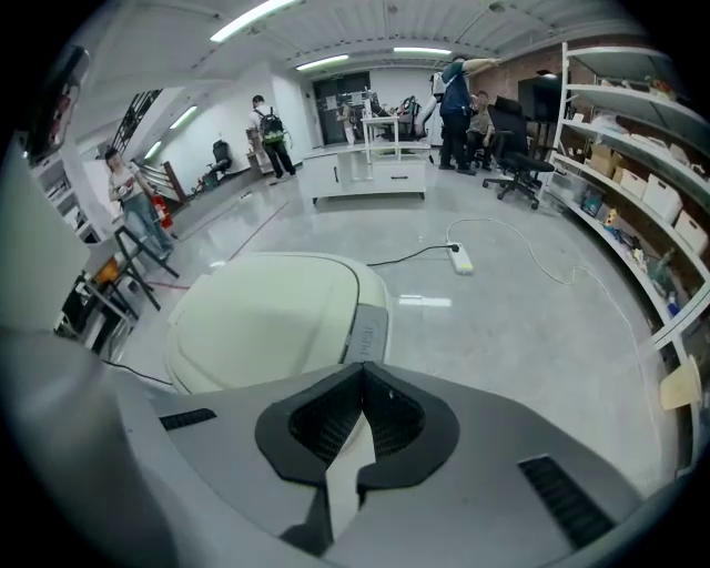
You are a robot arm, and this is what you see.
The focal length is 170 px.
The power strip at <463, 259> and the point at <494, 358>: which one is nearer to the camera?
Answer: point at <494, 358>
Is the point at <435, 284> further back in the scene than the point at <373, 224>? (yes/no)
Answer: no
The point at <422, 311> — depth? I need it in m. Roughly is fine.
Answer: 0.60
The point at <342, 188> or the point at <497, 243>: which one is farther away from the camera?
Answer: point at <342, 188>
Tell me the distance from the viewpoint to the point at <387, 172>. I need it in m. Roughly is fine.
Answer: 1.13
